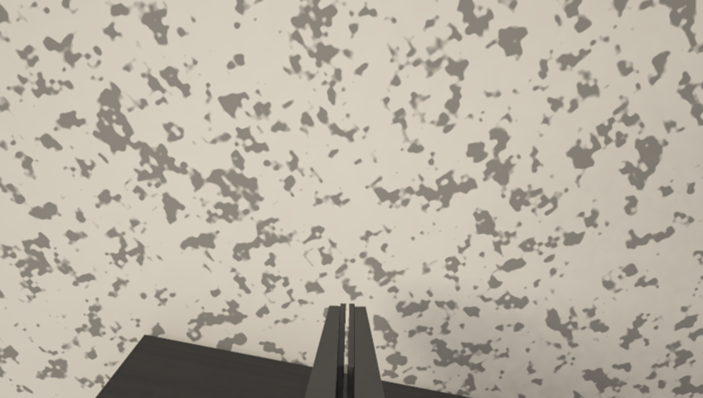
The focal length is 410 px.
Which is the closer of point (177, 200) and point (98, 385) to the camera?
point (177, 200)

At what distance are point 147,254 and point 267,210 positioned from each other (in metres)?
0.04

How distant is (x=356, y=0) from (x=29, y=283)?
0.14m

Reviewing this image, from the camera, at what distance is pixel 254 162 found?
0.12 m

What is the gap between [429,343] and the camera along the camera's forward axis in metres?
0.14

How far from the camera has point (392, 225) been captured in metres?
0.13

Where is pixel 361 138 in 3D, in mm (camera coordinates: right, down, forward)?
(3, -18, 122)

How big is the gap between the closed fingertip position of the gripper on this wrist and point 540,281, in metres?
0.07

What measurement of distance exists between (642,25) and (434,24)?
56mm

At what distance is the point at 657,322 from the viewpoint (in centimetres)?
14.1

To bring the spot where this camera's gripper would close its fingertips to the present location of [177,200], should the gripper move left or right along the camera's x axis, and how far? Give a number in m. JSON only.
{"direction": "left", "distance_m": 0.053}

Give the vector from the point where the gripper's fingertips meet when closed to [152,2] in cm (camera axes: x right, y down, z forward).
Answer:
(-5.3, -8.7, -0.4)

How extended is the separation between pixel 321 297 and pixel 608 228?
96mm

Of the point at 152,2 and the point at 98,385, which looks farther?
the point at 98,385

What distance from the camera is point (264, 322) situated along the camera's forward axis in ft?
0.47

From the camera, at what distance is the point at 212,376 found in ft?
0.44

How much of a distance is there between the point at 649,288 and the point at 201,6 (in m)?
0.17

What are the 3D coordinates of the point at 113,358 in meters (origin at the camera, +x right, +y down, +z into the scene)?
(-0.087, 0.058, 0.148)

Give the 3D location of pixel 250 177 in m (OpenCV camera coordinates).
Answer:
(-0.031, -0.007, 0.126)

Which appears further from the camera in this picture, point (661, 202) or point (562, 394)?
point (562, 394)

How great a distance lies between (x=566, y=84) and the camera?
116 mm

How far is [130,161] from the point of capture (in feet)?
0.41

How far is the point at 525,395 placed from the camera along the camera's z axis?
0.15m

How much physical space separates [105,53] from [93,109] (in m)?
0.02

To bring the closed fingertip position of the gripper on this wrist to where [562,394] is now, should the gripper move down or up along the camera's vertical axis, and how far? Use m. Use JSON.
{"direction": "down", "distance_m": 0.038}
